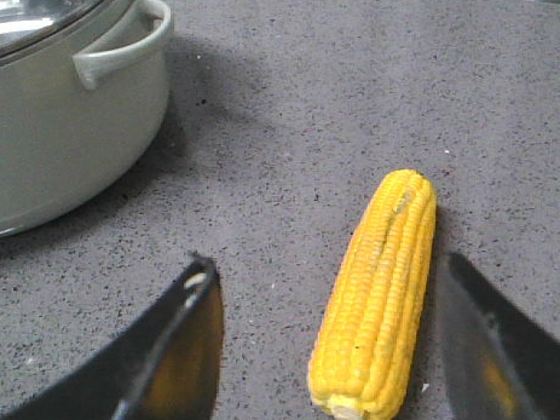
1. If you swept your gaze across the photo from one side edge to the other, which edge, left or right, should you start from to reach the bright yellow corn cob as late as possible? Answer in JSON.
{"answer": "left"}
2. Would the bright yellow corn cob survive a crop that discards the right half of the image? Answer in JSON.
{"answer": "no"}
